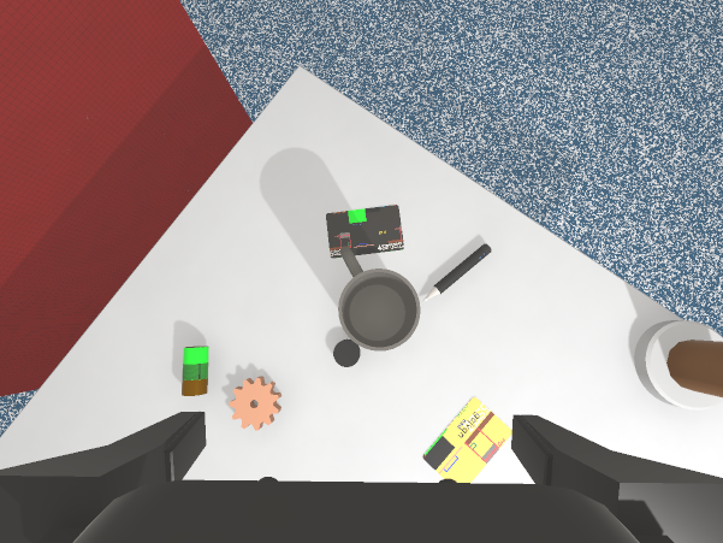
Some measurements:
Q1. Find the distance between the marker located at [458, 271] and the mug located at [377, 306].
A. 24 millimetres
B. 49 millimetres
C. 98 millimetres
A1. C

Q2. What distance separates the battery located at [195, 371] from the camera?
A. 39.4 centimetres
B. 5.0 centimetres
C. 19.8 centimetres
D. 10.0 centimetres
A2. A

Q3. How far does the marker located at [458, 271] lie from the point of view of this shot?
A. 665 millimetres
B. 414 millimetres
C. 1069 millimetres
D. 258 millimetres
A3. B

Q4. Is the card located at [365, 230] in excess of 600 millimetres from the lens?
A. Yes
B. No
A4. B

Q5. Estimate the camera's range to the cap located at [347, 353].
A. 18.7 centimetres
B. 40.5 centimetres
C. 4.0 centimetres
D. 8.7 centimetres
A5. B

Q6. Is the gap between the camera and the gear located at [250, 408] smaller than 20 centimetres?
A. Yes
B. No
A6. B

